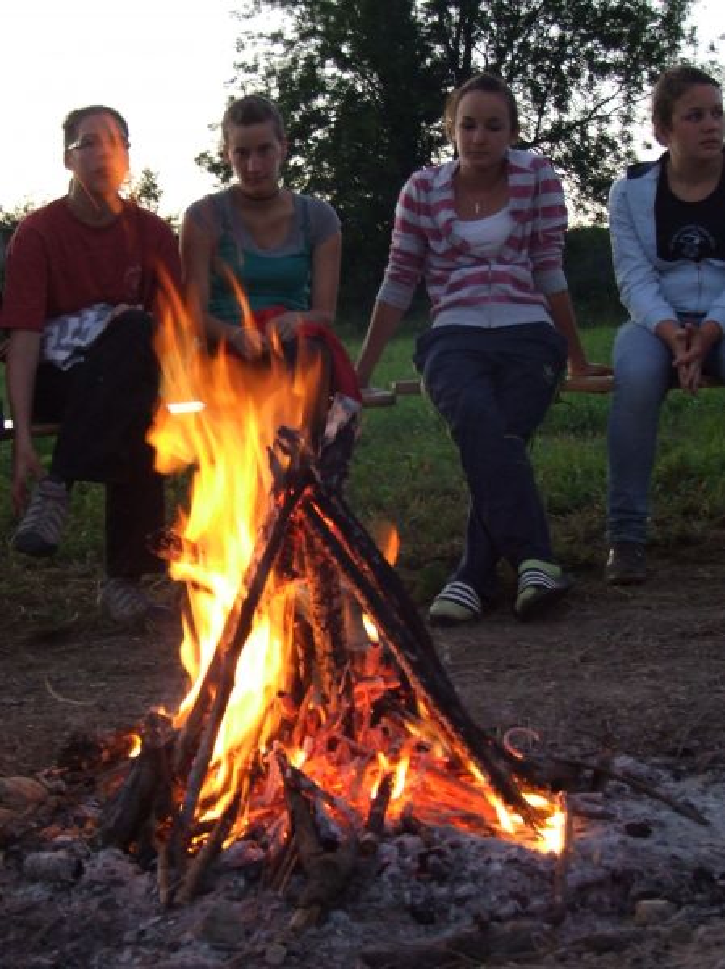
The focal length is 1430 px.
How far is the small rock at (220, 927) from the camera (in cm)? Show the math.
Edges: (195, 926), (245, 926)
True size ≈ 8.9 cm
Size in pixels = 245 - 195 = 50 px
Distance = focal length * true size / size in pixels = 1430 * 8.9 / 50 = 254.5 cm
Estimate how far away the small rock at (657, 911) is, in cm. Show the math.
Edges: (634, 912), (676, 909)
True size ≈ 7.7 cm
Size in pixels = sqrt((676 - 634)^2 + (912 - 909)^2) = 42 px
Distance = focal length * true size / size in pixels = 1430 * 7.7 / 42 = 262.2 cm
